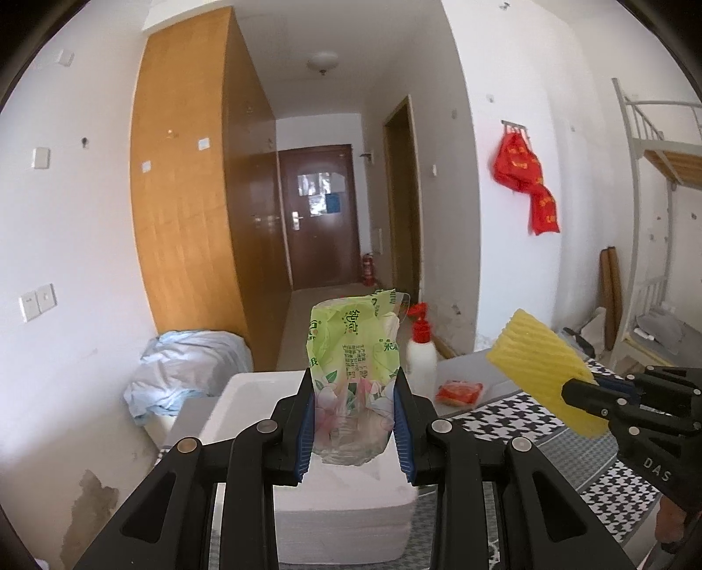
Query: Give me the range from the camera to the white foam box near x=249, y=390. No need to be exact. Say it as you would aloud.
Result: twenty-eight centimetres
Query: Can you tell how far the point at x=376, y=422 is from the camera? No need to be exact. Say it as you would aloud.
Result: ten centimetres
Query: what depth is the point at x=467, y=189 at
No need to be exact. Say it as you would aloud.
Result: one hundred thirty centimetres
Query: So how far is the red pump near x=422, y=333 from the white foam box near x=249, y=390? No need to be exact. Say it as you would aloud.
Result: twenty-three centimetres
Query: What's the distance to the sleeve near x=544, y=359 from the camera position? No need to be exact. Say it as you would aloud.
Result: fourteen centimetres
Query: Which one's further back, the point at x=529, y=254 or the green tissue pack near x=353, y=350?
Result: the point at x=529, y=254
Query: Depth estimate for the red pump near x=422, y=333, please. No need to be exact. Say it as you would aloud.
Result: thirty-six centimetres
